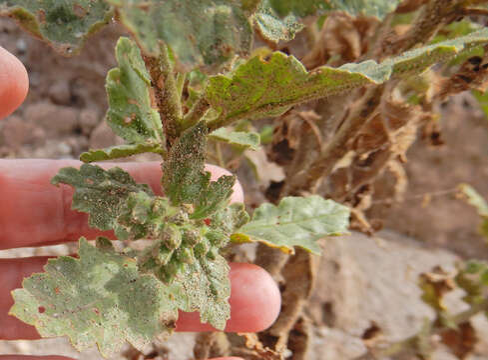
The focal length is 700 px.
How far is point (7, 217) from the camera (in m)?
0.200
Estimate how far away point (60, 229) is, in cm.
20.5
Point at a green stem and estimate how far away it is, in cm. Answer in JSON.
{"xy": [166, 91], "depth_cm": 15.6}
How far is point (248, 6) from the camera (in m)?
0.135
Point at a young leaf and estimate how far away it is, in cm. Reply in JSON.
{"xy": [130, 107], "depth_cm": 17.2}
